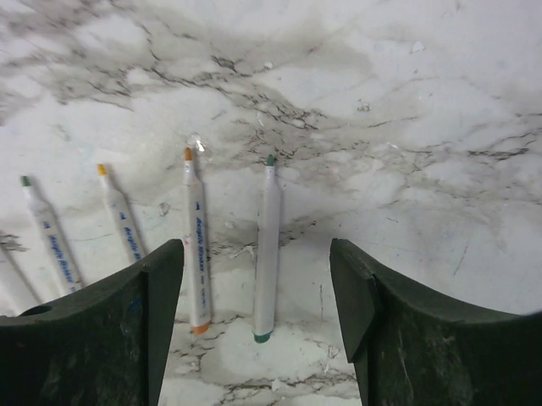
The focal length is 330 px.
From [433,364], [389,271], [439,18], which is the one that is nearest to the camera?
[433,364]

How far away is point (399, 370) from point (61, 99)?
226 mm

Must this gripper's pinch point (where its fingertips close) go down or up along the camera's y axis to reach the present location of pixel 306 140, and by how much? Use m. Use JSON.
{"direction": "up", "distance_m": 0.054}

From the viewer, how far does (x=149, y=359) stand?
0.103m

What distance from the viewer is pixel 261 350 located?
0.211m

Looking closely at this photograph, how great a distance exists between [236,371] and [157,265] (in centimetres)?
13.8

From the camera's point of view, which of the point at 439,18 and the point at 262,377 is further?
the point at 262,377

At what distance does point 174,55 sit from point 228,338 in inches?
6.89

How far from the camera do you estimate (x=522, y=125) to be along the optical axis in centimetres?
17.6

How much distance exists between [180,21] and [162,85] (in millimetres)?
37

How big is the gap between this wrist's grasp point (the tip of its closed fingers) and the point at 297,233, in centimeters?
5.3

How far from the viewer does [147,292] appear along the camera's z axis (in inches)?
4.00

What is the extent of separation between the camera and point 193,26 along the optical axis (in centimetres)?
18.6

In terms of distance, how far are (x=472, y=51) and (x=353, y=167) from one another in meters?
0.085

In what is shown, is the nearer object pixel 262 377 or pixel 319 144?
pixel 319 144

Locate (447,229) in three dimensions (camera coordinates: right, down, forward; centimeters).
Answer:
(9.9, 1.4, 18.8)

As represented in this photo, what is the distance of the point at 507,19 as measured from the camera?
170 millimetres

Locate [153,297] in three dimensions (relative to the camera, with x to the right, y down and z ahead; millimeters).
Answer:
(-38, 30, 107)

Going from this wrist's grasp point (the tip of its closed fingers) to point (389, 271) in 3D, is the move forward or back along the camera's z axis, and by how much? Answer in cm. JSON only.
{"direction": "back", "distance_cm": 4.7}

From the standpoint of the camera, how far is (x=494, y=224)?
0.185 metres

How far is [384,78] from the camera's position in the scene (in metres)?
0.180

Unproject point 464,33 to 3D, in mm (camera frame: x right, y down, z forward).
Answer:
(100, -90, 172)

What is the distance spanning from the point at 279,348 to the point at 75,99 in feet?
0.650

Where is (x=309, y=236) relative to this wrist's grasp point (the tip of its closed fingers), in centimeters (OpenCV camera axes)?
(2.9, 0.0, 4.8)

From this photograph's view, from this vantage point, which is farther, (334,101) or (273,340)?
(273,340)

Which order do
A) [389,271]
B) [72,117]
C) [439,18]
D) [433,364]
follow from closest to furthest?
[433,364] < [389,271] < [439,18] < [72,117]

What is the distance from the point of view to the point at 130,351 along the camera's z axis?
9.0cm
